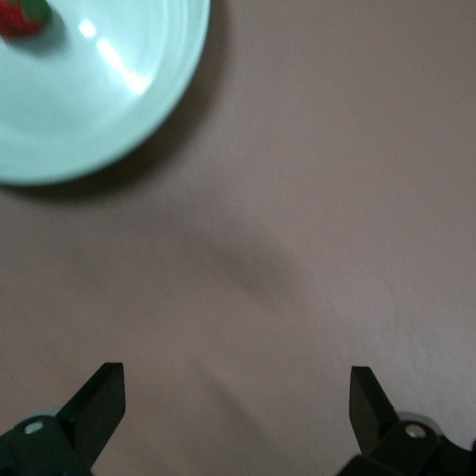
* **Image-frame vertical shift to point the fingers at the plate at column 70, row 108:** Up
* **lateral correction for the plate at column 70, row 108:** Left
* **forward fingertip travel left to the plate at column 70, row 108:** 6.9 cm
